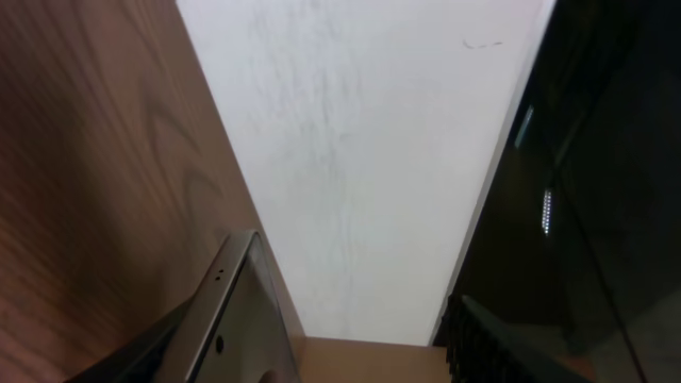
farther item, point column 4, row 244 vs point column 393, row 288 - point column 393, row 288
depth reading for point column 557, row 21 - 33.0 centimetres
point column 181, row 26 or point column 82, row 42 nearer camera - point column 82, row 42
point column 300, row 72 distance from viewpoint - 39.2 centimetres
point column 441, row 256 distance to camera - 63.4 centimetres
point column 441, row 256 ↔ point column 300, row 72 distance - 41.8 centimetres
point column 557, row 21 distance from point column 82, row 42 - 40.8 centimetres
